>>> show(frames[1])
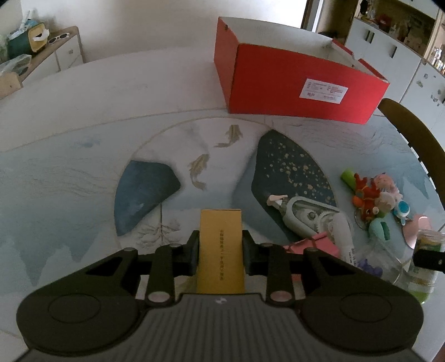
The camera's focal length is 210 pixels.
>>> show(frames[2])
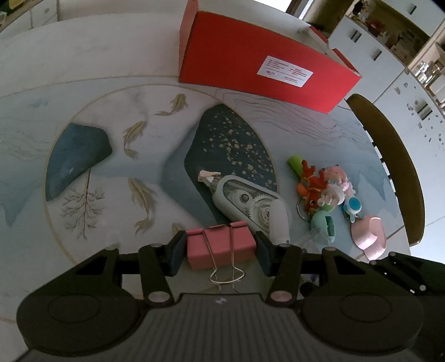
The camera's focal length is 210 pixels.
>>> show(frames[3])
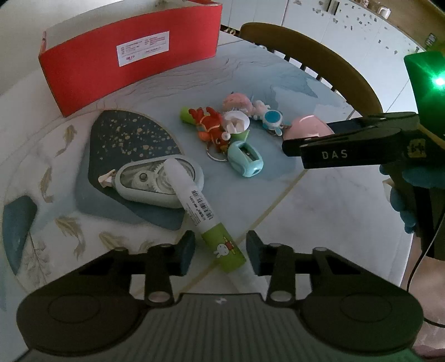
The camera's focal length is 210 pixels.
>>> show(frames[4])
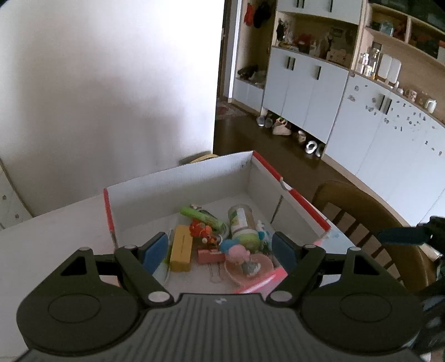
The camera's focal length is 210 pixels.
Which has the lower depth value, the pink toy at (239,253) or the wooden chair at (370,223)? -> The pink toy
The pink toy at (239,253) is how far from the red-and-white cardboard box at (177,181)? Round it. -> 6 inches
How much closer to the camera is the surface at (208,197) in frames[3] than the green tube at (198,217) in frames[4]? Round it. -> 7 inches
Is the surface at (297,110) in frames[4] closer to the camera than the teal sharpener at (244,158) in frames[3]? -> No
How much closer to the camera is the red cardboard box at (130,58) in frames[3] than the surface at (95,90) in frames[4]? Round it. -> 21 inches
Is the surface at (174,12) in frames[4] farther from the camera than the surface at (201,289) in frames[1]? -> Yes
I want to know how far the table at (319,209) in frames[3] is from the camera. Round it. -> 8 inches
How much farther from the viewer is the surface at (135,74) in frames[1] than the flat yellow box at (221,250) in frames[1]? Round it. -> 9 inches
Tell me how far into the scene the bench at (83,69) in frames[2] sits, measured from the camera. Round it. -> 9 inches
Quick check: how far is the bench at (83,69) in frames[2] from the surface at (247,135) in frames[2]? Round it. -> 10 inches
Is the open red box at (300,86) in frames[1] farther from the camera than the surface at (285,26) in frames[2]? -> No
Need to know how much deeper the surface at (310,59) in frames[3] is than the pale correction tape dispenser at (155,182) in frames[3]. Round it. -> 10 inches
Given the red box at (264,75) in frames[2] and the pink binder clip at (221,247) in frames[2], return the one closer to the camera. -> The pink binder clip
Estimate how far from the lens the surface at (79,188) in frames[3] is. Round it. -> 7 inches
